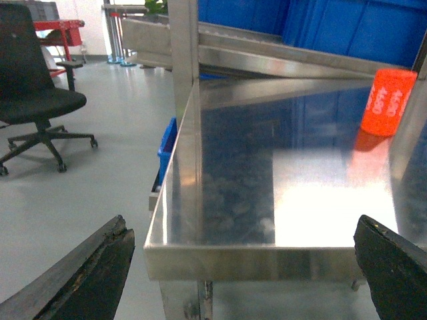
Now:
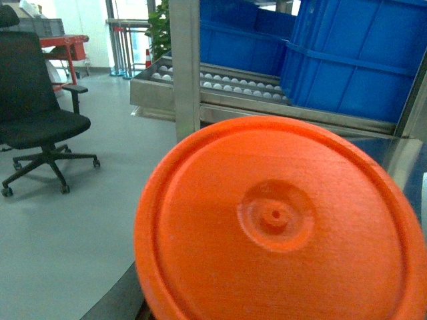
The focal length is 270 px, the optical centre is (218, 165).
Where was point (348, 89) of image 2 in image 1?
[358, 30]
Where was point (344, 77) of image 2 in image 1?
[354, 15]
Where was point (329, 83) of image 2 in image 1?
[338, 23]
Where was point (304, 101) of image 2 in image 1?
[310, 47]
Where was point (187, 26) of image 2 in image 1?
out of view
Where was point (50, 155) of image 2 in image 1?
[45, 134]
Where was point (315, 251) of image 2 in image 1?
out of view
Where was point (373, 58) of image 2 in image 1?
out of view
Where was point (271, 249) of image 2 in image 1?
out of view
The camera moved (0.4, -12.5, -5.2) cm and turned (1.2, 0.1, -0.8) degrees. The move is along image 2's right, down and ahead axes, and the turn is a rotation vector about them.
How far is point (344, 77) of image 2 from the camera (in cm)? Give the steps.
In image 1: (354, 15)
Lens distortion: small
Corrected for the turn = (354, 15) rotated by (-1.2, -0.1, 0.8) degrees = (354, 24)
Disparity in y = 24 - 77 = -53 px
Pixels from centre = 24 - 165 = -141 px
Depth = (focal length · move down - pixels from centre · move ahead) / disparity = (270 · (-12.5) - (-141) · (-5.2)) / (-53) = (-3375 - 733.2) / (-53) = -4108.2 / (-53) = 77.5 cm
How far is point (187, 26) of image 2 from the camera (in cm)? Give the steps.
In image 1: out of view, so can't triangulate
Depth ≈ 62.2 cm
